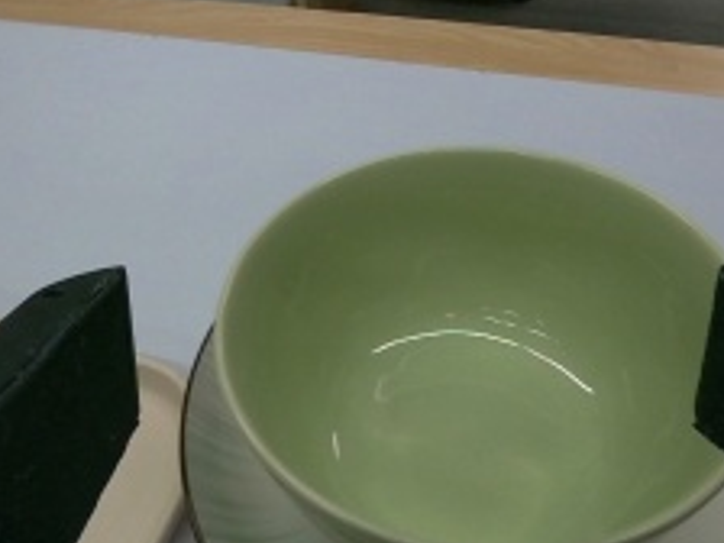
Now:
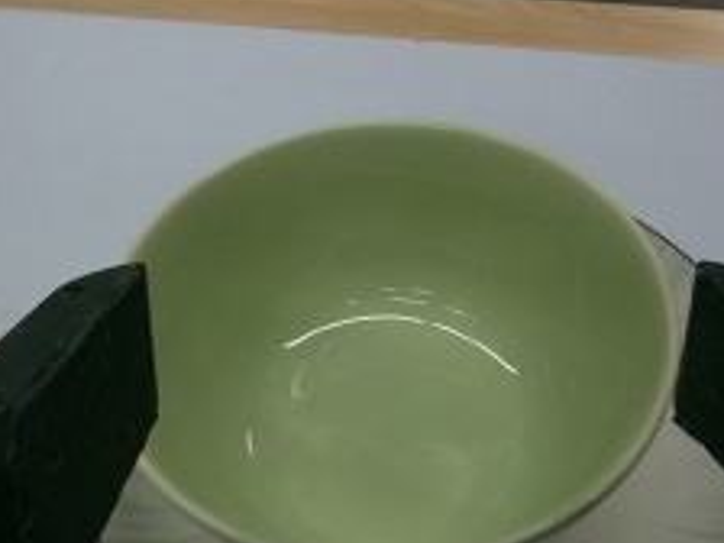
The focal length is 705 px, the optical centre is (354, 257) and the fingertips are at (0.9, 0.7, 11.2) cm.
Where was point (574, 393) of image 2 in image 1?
[655, 414]
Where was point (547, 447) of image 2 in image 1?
[627, 465]
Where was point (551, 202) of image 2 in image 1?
[635, 229]
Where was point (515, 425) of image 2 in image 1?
[592, 442]
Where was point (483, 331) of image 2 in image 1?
[559, 351]
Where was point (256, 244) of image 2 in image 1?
[346, 257]
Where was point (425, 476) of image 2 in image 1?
[504, 486]
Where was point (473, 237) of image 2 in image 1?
[554, 260]
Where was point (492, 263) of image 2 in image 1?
[572, 286]
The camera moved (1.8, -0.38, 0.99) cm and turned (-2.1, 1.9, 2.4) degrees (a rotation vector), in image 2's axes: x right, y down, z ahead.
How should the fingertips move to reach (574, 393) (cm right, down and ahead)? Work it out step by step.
Same point in image 1: (655, 414)
Lens distortion: small
With the camera's turn undone = (655, 414) rotated by (2.1, -1.9, -2.4) degrees = (631, 373)
Disparity in x = 631 − 574 = 57 px
Pixels from centre = 631 − 354 = 277 px
Depth = (focal length × move right − pixels from centre × move ahead) / disparity = (705 × 1.8 − 277 × 0.99) / 57 = (1269 − 274.23) / 57 = 994.77 / 57 = 17.5 cm
Right of the camera = (x − centre x) × depth / focal length = (574 − 354) × 17.5 / 705 = 5.5 cm
Down from the camera = (y − centre y) × depth / focal length = (393 − 257) × 17.5 / 705 = 3.4 cm
From the fingertips = (right, down, depth) − fingertips = (5.5, 3.4, 17.5) − (0.9, 0.7, 11.2) = (4.6, 2.7, 6.3) cm
Between the fingers? no
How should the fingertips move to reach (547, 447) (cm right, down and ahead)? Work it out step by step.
Same point in image 1: (627, 465)
Lens distortion: small
With the camera's turn undone = (627, 465) rotated by (2.1, -1.9, -2.4) degrees = (606, 424)
Disparity in x = 606 − 547 = 59 px
Pixels from centre = 606 − 354 = 252 px
Depth = (focal length × move right − pixels from centre × move ahead) / disparity = (705 × 1.8 − 252 × 0.99) / 59 = (1269 − 249.48) / 59 = 1019.52 / 59 = 17.3 cm
Right of the camera = (x − centre x) × depth / focal length = (547 − 354) × 17.3 / 705 = 4.7 cm
Down from the camera = (y − centre y) × depth / focal length = (447 − 257) × 17.3 / 705 = 4.7 cm
From the fingertips = (right, down, depth) − fingertips = (4.7, 4.7, 17.3) − (0.9, 0.7, 11.2) = (3.8, 4.0, 6.1) cm
Between the fingers? no
